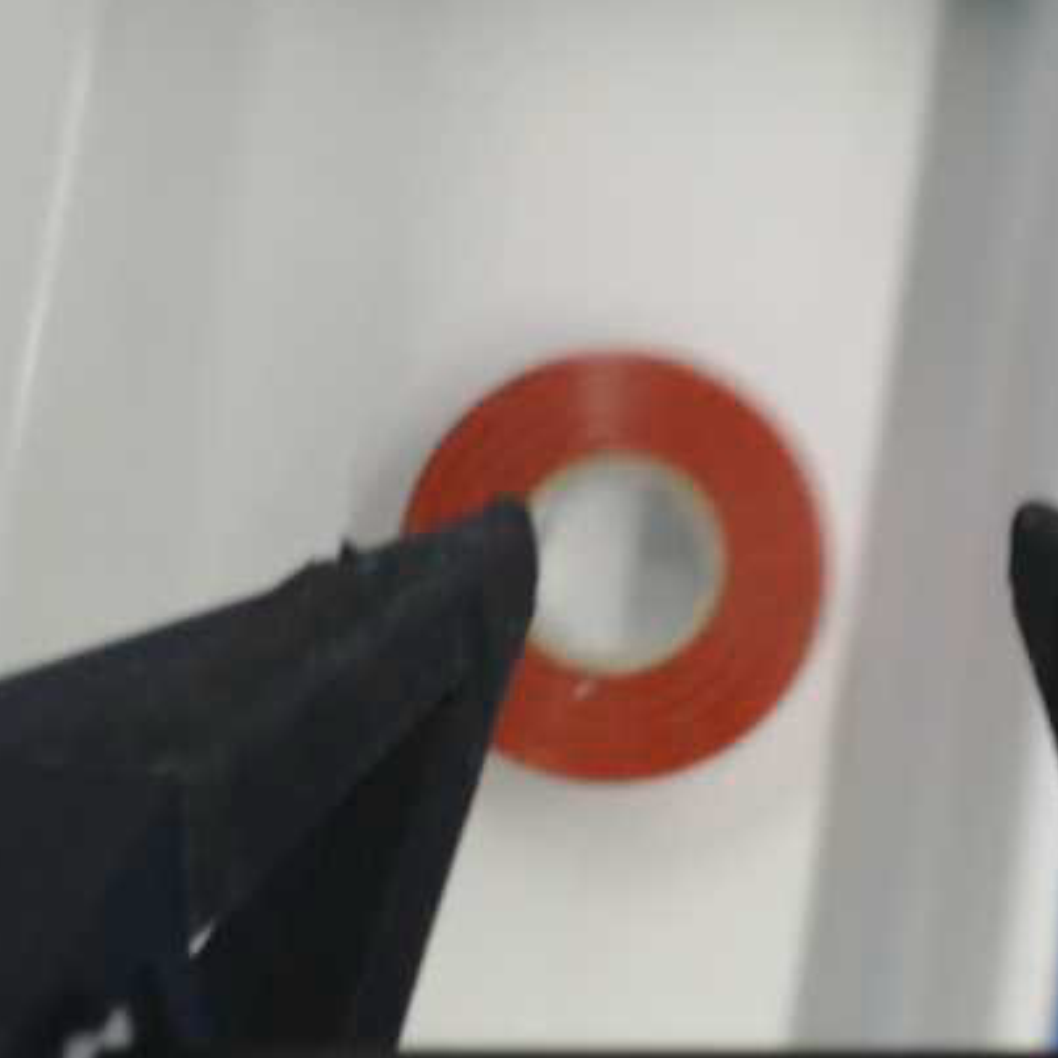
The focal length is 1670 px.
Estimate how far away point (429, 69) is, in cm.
31.9
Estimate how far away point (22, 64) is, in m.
0.306
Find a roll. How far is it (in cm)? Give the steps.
Pixel: (765, 568)
Edges: (546, 362), (716, 758)
Apparent span = √((716 - 546)² + (758 - 362)²) = 431 px
Physical span ≈ 7.5 cm
Depth = focal length × physical span / apparent span = 1670 × 7.5 / 431 = 29.1 cm
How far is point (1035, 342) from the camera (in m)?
0.283
